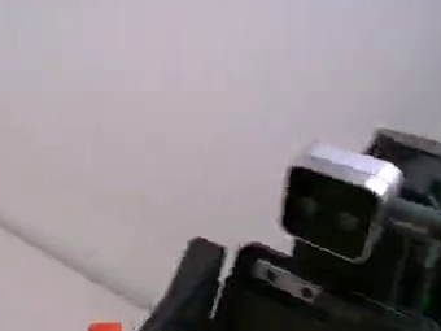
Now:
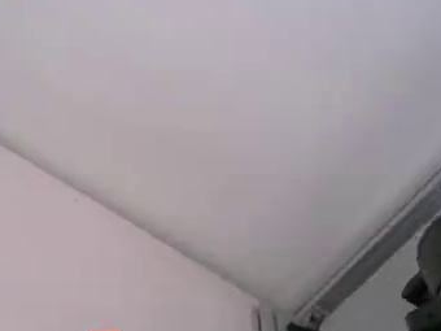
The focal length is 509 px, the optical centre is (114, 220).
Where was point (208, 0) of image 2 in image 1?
[180, 91]
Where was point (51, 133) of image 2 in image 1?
[40, 212]
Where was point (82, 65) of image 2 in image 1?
[68, 150]
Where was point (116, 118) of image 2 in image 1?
[100, 197]
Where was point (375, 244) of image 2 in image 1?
hidden
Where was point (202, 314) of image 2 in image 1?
out of view
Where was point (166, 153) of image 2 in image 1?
[149, 229]
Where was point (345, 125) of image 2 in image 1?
hidden
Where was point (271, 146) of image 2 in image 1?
[247, 220]
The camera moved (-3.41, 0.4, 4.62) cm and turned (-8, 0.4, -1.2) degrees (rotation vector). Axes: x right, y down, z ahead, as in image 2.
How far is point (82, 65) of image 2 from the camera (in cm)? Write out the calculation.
Match in image 1: (68, 150)
Lens distortion: small
Corrected for the turn = (68, 150) rotated by (8, -0.4, 1.2) degrees = (65, 75)
Disparity in x = 65 − 82 = -17 px
Pixels from centre = 65 − 114 = -49 px
Depth = (focal length × move right − pixels from centre × move ahead) / disparity = (509 × (-3.41) − (-49) × 4.62) / (-17) = (-1735.69 − (-226.38)) / (-17) = -1509.31 / (-17) = 88.8 cm
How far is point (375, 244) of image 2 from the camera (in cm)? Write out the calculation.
Match in image 1: hidden, so can't triangulate
Depth ≈ 88.0 cm
